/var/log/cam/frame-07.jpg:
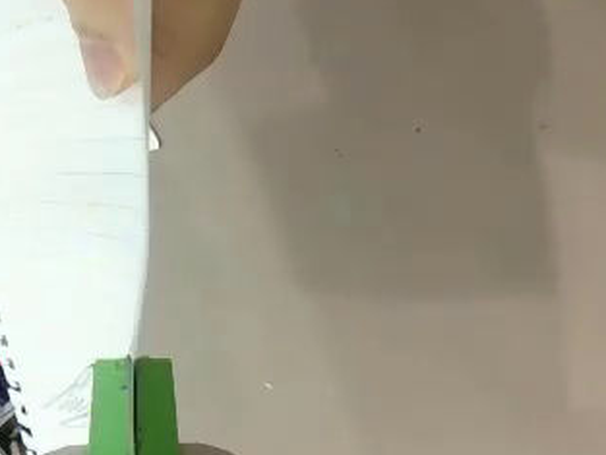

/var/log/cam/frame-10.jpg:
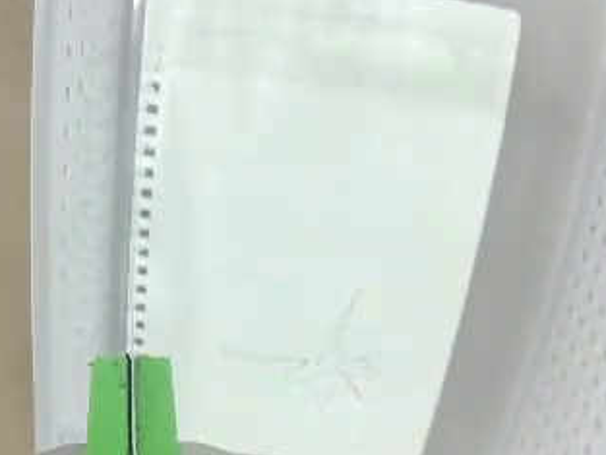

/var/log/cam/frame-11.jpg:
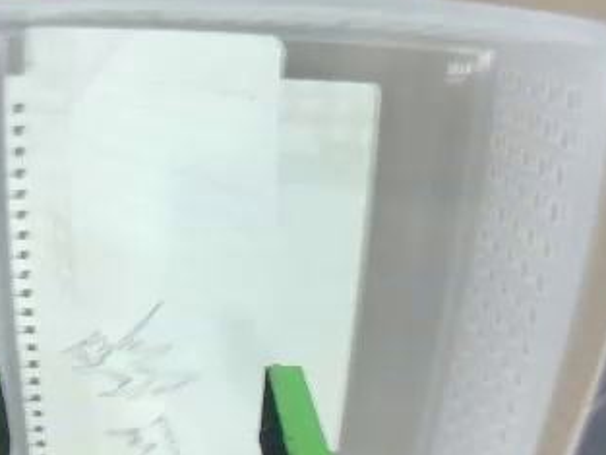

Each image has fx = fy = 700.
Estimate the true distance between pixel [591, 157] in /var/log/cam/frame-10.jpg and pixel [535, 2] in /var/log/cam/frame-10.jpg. About 6.6 cm, straight-line.
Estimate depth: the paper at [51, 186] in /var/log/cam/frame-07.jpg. Estimated at 17.2 cm.
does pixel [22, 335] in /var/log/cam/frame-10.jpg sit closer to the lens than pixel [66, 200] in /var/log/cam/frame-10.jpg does Nope
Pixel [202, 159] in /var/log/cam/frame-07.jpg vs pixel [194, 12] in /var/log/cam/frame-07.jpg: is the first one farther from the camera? Yep
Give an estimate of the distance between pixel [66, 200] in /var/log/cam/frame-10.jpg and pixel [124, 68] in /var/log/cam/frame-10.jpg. Straight line: 6.6 cm.
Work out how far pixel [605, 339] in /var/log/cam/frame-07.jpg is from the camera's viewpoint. Roughly 23.8 cm from the viewpoint.
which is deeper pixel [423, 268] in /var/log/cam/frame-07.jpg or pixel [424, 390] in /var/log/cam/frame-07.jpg Farther: pixel [424, 390] in /var/log/cam/frame-07.jpg
